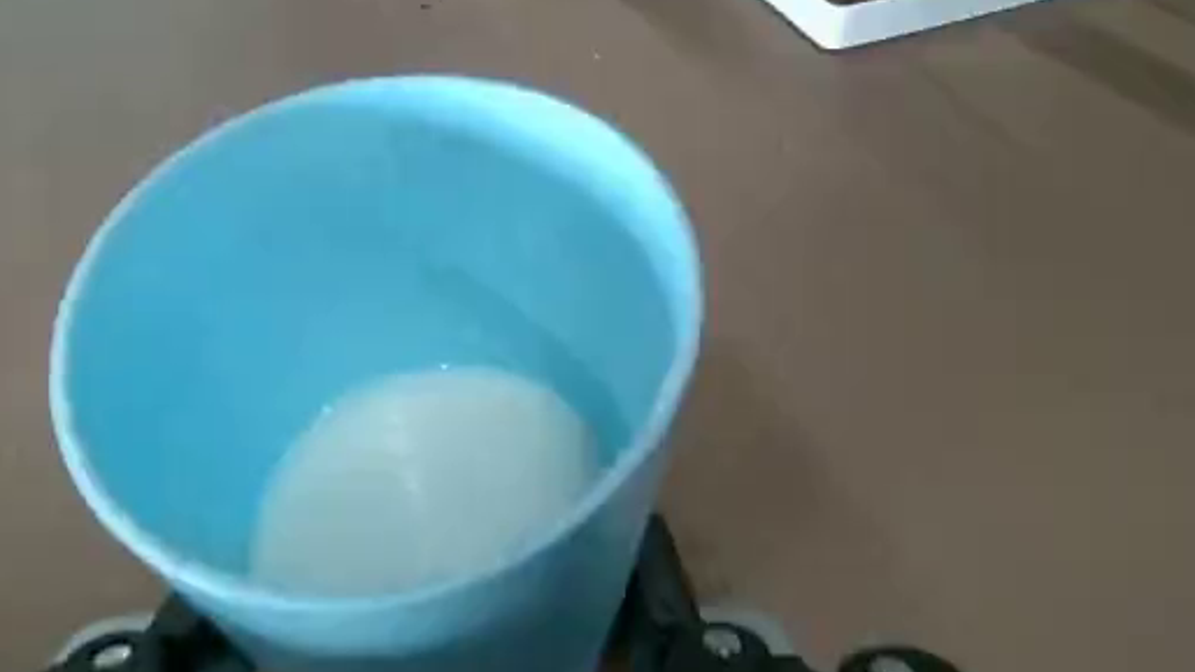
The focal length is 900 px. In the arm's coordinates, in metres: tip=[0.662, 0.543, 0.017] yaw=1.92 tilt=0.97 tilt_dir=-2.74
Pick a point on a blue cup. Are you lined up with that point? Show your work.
Blue cup: at (380, 273)
Going straight down, the gripper lands at: (448, 544)
Offset right in the picture ≈ -0.007 m
Offset up in the picture ≈ 0.025 m
Picture right, in the arm's axes = (cos(yaw), sin(yaw)) = (cos(1.92), sin(1.92)) = (-0.342, 0.940)
Picture up, in the arm's axes = (-sin(yaw), cos(yaw)) = (-0.940, -0.342)
Move = offset right × picture right + offset up × picture up = -0.007 × (-0.342, 0.940) + 0.025 × (-0.940, -0.342) = (-0.021, -0.015) m
Goal = tip + move = (0.662, 0.543) + (-0.021, -0.015) = (0.641, 0.528) m
Distance to move = √((-0.021)² + (-0.015)²) = 0.026 m
Lined up (within 0.02 m)? 0.026 ≥ 0.02, so no
